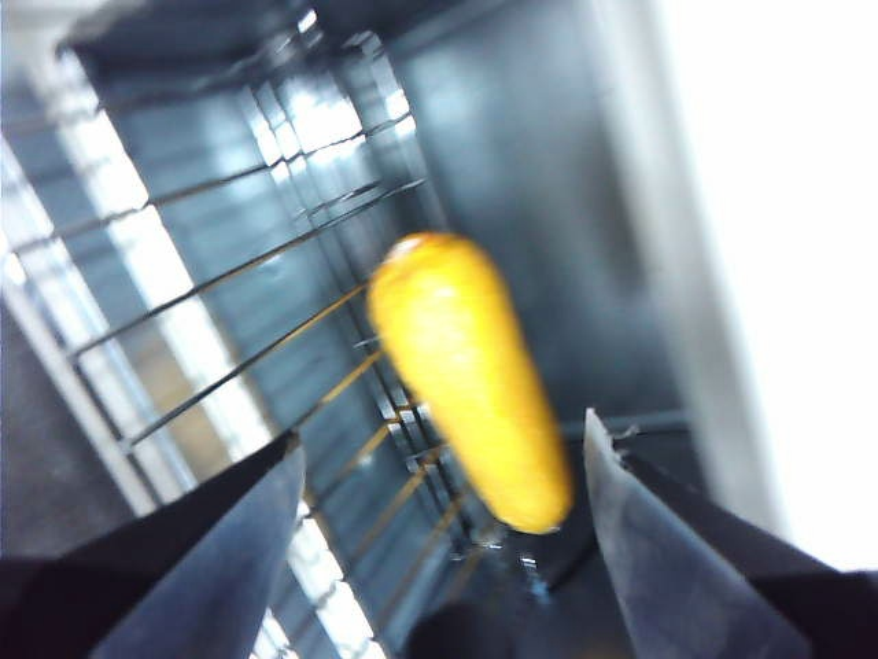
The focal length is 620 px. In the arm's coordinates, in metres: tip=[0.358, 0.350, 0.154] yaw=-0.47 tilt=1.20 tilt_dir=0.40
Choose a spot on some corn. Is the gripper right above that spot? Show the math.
Corn: pixel (465, 378)
Spot straight below the gripper: (67, 497)
Error right in the image ≈ 0.063 m
Error up in the image ≈ 0.041 m
Image right, in the arm's axes = (cos(yaw), sin(yaw)) = (cos(-0.47), sin(-0.47)) = (0.892, -0.453)
Image up, in the arm's axes = (-sin(yaw), cos(yaw)) = (0.453, 0.892)
Move = error right * image right + error up * image up = 0.063 * (0.892, -0.453) + 0.041 * (0.453, 0.892) = (0.075, 0.008) m
Target = tip + move = (0.358, 0.350) + (0.075, 0.008) = (0.433, 0.358) m
Length of the move = sqrt(0.075^2 + 0.008^2) = 0.075 m
Lined up (within 0.02 m)? 0.075 >= 0.02, so no
